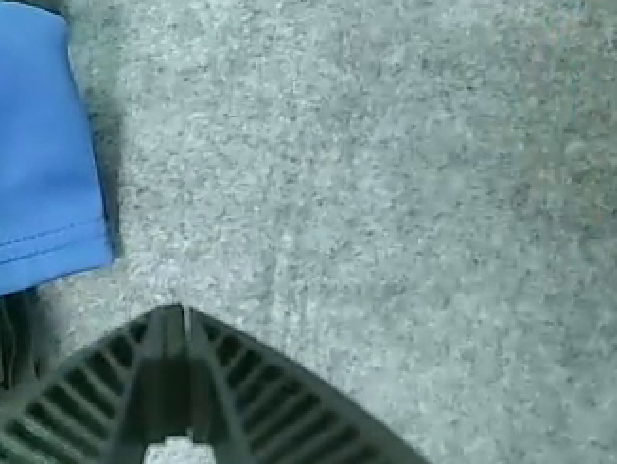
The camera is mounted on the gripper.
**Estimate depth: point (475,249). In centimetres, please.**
29.3 cm

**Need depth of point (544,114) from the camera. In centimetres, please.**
29.5 cm

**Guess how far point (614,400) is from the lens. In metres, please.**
0.288 m

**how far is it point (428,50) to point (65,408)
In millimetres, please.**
222 mm

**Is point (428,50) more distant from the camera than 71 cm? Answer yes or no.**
No

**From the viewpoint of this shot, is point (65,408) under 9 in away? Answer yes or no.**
Yes

